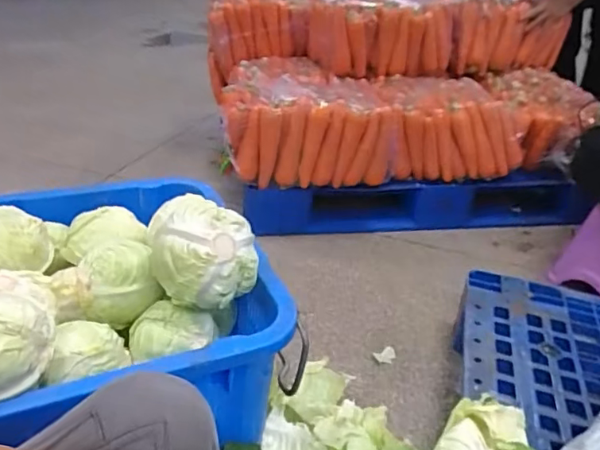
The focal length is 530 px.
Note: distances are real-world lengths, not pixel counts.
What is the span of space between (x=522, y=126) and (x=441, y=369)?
88.0 centimetres

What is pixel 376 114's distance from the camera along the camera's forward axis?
1363mm

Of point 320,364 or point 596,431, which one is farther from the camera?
point 320,364

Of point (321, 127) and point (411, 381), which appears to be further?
point (321, 127)

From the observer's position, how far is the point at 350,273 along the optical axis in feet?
4.548

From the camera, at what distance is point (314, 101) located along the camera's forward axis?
1367 mm

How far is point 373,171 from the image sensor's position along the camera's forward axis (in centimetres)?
144.5

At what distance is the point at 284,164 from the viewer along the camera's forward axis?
1424mm

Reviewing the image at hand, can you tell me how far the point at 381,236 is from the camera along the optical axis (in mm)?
1546

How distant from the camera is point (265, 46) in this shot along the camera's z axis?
6.348 feet

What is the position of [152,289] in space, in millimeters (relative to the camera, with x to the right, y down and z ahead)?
(-198, 85, 699)

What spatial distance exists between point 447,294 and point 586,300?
1.015ft

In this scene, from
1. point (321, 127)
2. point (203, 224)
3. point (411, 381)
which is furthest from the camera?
point (321, 127)

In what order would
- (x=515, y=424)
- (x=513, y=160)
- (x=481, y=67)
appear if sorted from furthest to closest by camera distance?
(x=481, y=67) > (x=513, y=160) > (x=515, y=424)

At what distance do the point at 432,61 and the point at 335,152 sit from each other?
0.562 m

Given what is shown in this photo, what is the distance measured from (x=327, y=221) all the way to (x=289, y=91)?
0.385 m

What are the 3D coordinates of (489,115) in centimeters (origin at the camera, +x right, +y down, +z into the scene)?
(52.5, -30.7, 149.7)

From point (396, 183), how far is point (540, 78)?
0.691 metres

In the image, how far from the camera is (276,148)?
1.403 meters

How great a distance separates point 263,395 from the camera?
2.277 ft

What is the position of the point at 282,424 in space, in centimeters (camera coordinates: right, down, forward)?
(-2.9, 30.4, 82.1)

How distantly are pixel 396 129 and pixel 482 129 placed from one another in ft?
0.843

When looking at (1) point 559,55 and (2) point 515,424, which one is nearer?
(2) point 515,424
